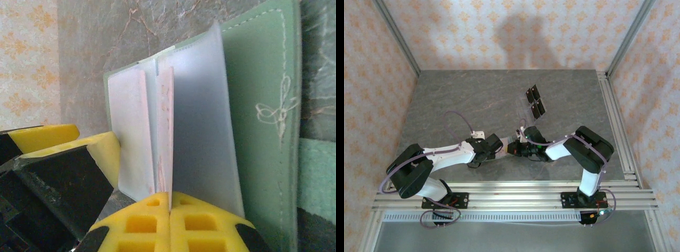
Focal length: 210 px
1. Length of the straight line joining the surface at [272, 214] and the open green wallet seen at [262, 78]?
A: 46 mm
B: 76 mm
A
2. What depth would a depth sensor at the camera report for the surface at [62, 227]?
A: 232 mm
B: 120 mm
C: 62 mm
B
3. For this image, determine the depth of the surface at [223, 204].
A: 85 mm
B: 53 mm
A
